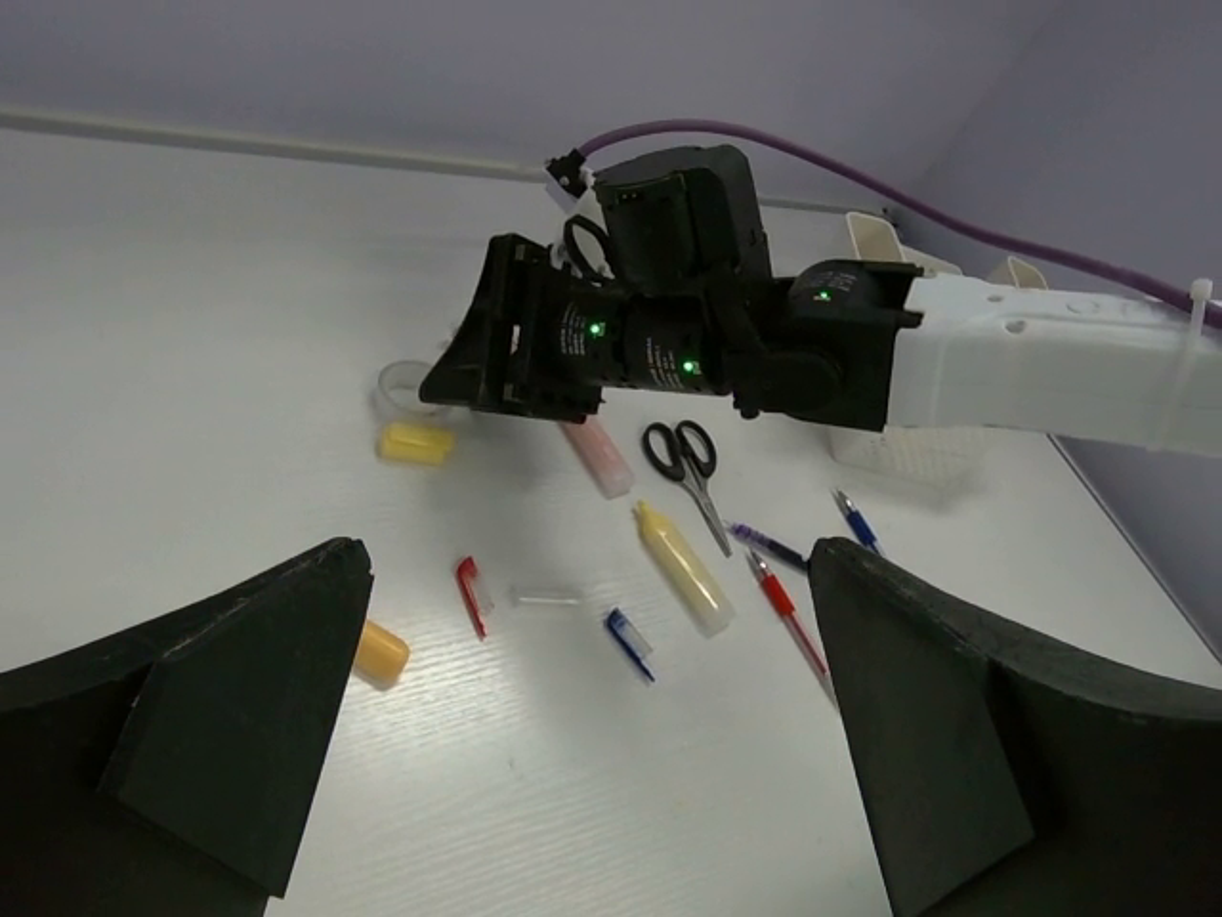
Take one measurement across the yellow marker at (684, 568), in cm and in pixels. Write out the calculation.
True span ≈ 10.1 cm
Edge pixels: (640, 501), (723, 627)
Span in the image = √((723 − 640)² + (627 − 501)²) = 151 px
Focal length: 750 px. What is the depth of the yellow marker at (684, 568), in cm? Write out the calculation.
Depth = focal length × true span ÷ span in the image = 750 × 10.1 ÷ 151 = 50.2 cm
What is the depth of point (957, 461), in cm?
63.9
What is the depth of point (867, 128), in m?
0.871
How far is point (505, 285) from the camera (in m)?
0.411
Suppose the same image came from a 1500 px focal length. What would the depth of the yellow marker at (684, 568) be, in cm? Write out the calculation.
Depth = focal length × true span ÷ span in the image = 1500 × 10.1 ÷ 151 = 100.3 cm
